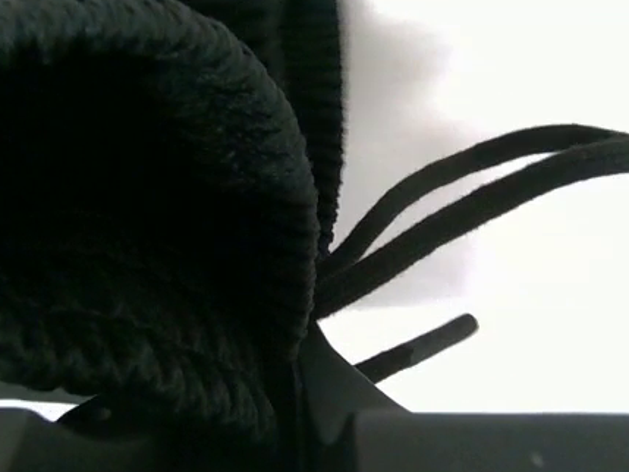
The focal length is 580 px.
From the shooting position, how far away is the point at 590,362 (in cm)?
20.3

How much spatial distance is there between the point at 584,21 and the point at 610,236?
6.5 centimetres

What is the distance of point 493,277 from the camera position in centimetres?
19.1

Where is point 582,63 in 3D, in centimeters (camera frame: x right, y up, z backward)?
(6.9, 4.4, -15.1)

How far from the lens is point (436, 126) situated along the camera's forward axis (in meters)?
0.17

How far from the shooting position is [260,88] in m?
0.09

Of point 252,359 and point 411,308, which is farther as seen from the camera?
point 411,308

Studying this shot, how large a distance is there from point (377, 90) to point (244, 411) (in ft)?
0.36

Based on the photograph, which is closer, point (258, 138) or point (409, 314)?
point (258, 138)

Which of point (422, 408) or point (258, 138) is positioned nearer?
point (258, 138)

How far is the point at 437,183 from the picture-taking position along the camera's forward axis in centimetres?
16.6

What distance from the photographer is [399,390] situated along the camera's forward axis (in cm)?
22.6

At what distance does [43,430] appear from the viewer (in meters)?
0.03

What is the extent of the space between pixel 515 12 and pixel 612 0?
0.072 ft

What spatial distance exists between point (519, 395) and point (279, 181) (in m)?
0.16

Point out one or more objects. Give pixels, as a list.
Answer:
- thin drawstring [505, 176]

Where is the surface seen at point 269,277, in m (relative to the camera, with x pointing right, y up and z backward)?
(-0.008, -0.008, -0.104)

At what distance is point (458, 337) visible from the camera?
206mm
